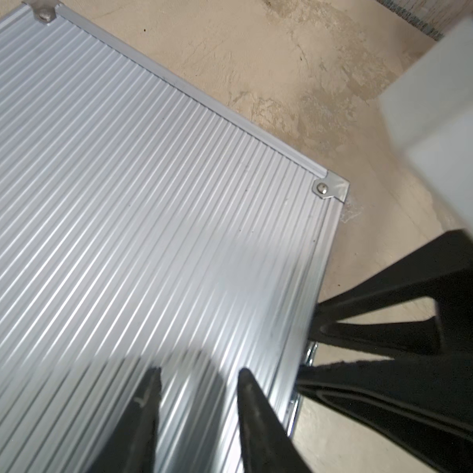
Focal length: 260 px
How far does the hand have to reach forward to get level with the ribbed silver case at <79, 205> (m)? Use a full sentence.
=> The forward distance from the fingertips along the gripper's axis to the ribbed silver case at <79, 205> is 0.044 m.
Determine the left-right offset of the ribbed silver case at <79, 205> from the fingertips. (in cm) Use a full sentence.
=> The off-center distance of the ribbed silver case at <79, 205> from the gripper centerline is 5.2 cm to the left.
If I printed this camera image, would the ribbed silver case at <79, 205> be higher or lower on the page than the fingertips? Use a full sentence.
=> In the camera image, the ribbed silver case at <79, 205> appears higher than the fingertips.
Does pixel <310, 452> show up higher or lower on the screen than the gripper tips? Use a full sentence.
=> Pixel <310, 452> is lower in the image.
